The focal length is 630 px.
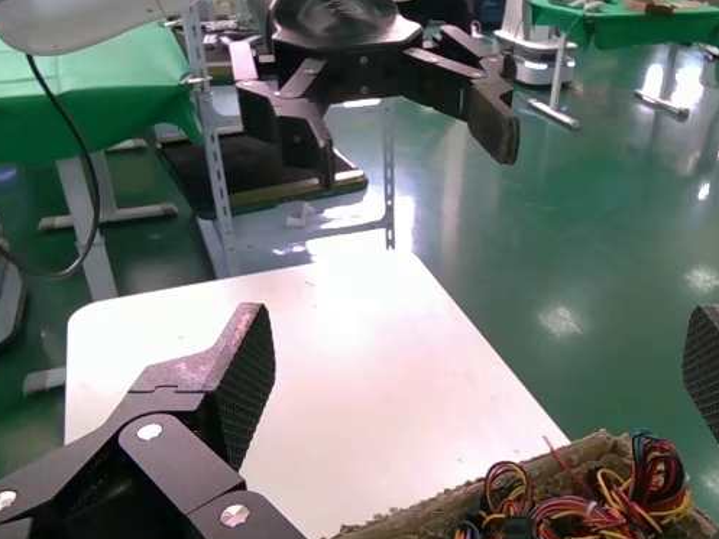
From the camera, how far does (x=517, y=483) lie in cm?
38.5

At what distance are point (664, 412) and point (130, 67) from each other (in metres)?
1.672

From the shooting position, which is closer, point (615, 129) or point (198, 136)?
point (198, 136)

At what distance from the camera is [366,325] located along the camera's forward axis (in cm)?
100.7

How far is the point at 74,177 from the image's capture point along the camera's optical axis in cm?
157.5

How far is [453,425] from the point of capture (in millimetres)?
815

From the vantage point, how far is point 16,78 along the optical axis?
1444 millimetres

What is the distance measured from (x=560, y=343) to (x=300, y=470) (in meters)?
1.454

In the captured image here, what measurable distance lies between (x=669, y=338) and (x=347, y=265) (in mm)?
1385

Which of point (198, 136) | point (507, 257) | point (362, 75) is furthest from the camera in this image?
point (507, 257)

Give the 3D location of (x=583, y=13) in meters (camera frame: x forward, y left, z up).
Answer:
(3.168, -1.163, 1.328)

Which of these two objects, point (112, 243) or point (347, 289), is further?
point (112, 243)

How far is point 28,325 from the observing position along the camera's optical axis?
217.7cm

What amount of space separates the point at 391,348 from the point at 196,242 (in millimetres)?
1838

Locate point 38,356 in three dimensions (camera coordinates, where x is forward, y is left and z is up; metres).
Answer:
(2.040, 0.966, -0.266)

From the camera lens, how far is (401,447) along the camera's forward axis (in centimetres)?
78.8

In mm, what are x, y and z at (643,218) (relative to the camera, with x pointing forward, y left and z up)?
(2713, -1278, 229)

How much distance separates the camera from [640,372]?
188.7cm

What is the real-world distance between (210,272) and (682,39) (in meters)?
2.857

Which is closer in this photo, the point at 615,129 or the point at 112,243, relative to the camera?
the point at 112,243

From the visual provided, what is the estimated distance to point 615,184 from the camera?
302.3 cm

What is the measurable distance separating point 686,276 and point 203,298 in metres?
1.959

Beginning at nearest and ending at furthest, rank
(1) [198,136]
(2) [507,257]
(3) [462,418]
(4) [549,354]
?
(3) [462,418] < (1) [198,136] < (4) [549,354] < (2) [507,257]
